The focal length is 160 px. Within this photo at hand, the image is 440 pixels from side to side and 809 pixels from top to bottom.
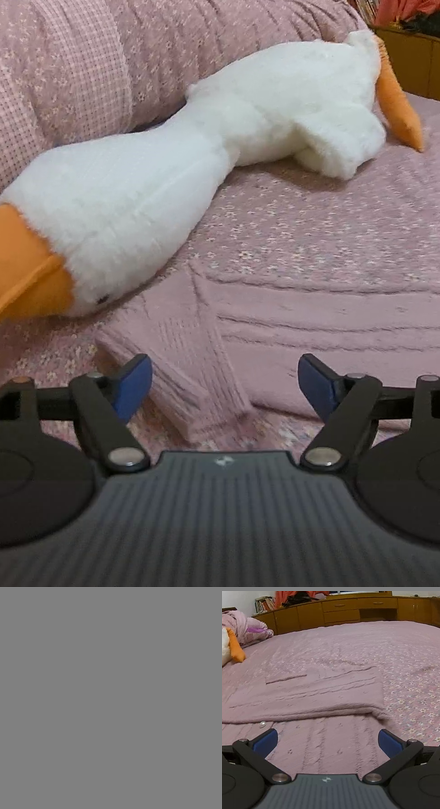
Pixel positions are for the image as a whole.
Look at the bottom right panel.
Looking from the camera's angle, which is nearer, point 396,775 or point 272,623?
point 396,775

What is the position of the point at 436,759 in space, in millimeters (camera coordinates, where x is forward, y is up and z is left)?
(63, -31, -53)

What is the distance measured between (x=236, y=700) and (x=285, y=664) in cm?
24.3

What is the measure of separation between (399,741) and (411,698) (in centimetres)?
20.9

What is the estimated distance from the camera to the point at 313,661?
52.8 cm

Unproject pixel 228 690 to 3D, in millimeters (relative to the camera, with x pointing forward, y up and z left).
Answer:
(413, 26, 319)

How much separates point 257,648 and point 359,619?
5.608 feet

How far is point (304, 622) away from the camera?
2.193 m

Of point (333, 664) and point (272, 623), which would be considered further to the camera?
point (272, 623)

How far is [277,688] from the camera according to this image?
38.6cm

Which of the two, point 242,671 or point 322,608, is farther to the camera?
point 322,608

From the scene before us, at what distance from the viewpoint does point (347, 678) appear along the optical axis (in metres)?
0.338

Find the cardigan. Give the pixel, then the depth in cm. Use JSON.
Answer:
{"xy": [319, 696], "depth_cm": 29.7}

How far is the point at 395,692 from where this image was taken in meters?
0.296

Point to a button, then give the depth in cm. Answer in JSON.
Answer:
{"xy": [262, 724], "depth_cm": 25.9}

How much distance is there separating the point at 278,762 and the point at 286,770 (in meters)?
0.019

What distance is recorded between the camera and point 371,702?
0.815 ft

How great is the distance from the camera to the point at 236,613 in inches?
40.92

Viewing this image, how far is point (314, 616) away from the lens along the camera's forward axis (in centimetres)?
213.9
